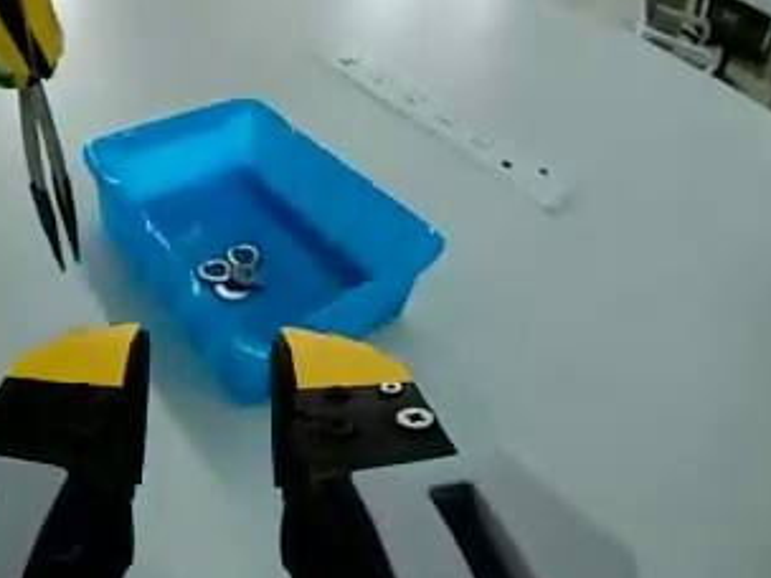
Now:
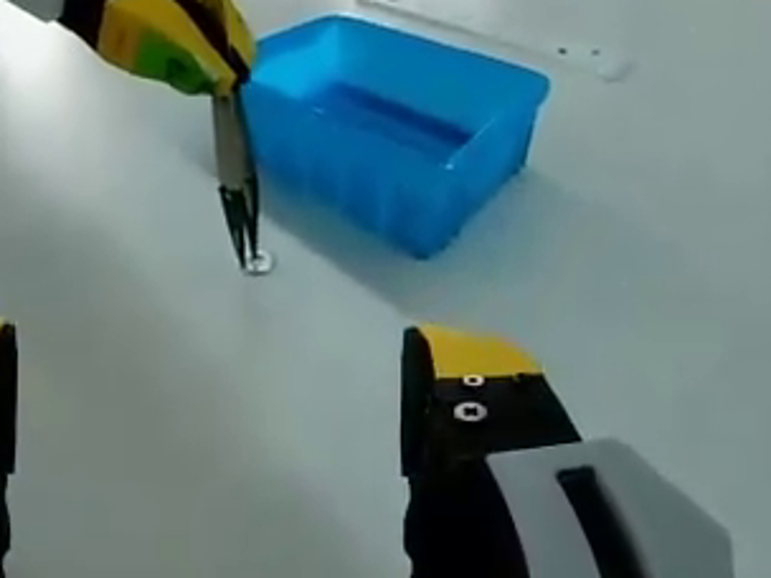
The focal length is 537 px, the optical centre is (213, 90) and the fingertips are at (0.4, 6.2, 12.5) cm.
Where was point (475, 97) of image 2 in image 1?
[368, 236]
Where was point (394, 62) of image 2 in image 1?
[299, 168]
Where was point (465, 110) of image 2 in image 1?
[355, 240]
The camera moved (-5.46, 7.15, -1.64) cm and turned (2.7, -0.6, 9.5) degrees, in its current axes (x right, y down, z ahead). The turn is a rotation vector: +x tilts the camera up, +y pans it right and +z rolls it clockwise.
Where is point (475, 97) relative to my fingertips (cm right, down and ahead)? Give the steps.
Match in image 1: (368, 236)
Lens distortion: large, but it has little effect on this depth
Without the rotation = (368, 236) rotated by (-2.7, 0.6, -9.5) degrees = (401, 235)
Disparity in y = 235 - 97 = 138 px
Pixels from centre = 235 - 90 = 145 px
Depth = (focal length * move down - pixels from centre * move ahead) / disparity = (537 * 7.15 - 145 * (-1.64)) / 138 = (3839.55 - (-237.8)) / 138 = 4077.35 / 138 = 29.5 cm
Right of the camera ≈ 15.6 cm
Down from the camera ≈ 0.4 cm
Offset = (right, down, depth) - fingertips = (15.6, 0.4, 29.5) - (0.4, 6.2, 12.5) = (15.2, -5.8, 17.0) cm
Is that point where the fingertips would close? no
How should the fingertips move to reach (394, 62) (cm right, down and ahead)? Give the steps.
Match in image 1: (299, 168)
Lens distortion: small
Without the rotation = (299, 168) rotated by (-2.7, 0.6, -9.5) degrees = (319, 178)
Disparity in y = 178 - 62 = 116 px
Pixels from centre = 178 - 90 = 88 px
Depth = (focal length * move down - pixels from centre * move ahead) / disparity = (537 * 7.15 - 88 * (-1.64)) / 116 = (3839.55 - (-144.32)) / 116 = 3983.87 / 116 = 34.3 cm
Right of the camera ≈ 12.0 cm
Down from the camera ≈ -1.9 cm
Offset = (right, down, depth) - fingertips = (12.0, -1.9, 34.3) - (0.4, 6.2, 12.5) = (11.6, -8.1, 21.8) cm
Is that point where the fingertips would close? no
